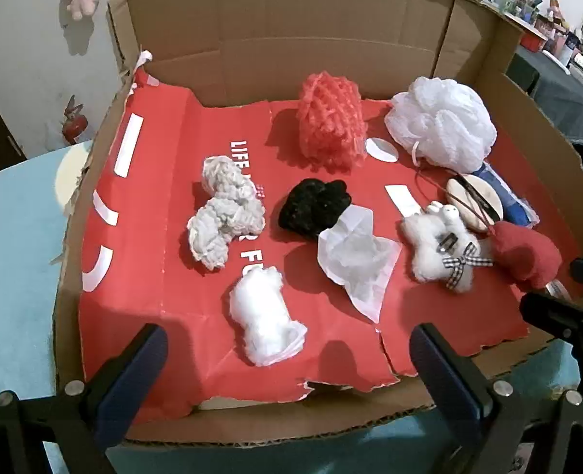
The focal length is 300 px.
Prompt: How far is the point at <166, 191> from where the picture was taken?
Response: Around 175 millimetres.

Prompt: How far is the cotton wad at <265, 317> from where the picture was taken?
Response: Around 136 millimetres.

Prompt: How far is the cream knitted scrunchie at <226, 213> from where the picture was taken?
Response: Around 152 millimetres.

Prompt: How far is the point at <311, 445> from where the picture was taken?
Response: Around 124 millimetres.

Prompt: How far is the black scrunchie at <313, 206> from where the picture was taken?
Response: Around 159 millimetres.

